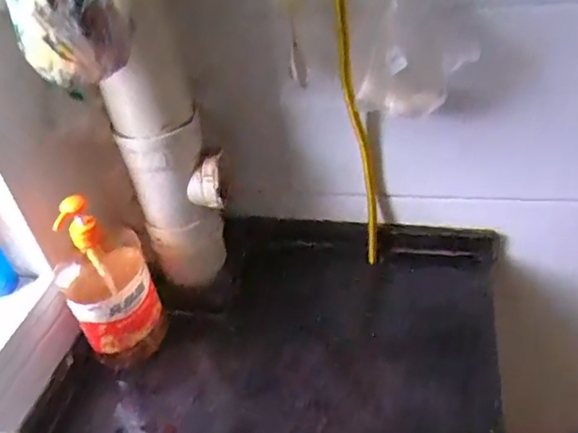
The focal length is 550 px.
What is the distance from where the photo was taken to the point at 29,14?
0.449m

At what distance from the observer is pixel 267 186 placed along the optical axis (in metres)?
0.894

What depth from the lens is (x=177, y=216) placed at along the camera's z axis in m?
0.796

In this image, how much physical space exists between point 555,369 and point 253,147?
68.5 cm

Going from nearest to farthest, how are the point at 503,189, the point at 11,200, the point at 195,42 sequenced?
1. the point at 11,200
2. the point at 195,42
3. the point at 503,189

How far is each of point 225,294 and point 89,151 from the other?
0.338 meters

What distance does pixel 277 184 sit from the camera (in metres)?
0.888

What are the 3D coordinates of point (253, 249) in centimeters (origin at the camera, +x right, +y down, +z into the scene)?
(-6.1, 5.7, 96.7)

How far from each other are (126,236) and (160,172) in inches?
3.97

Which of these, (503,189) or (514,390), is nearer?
(503,189)

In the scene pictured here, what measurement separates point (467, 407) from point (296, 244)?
47.9 centimetres

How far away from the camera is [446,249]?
90.6cm

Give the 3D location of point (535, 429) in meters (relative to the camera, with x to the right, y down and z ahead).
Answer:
(0.477, 0.413, 1.071)

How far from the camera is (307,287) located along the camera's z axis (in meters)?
1.002

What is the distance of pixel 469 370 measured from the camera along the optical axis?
1043 mm

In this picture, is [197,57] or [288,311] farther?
[288,311]

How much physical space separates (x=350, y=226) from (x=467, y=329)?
0.980 ft

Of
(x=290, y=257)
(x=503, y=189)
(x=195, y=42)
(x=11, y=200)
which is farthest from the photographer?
(x=290, y=257)

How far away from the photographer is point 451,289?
0.953 metres

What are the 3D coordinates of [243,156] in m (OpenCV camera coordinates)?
(-0.071, -0.094, 0.861)

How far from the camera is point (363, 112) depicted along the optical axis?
75.6cm

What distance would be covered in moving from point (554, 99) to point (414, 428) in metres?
0.691

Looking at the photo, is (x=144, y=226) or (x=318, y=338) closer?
(x=144, y=226)
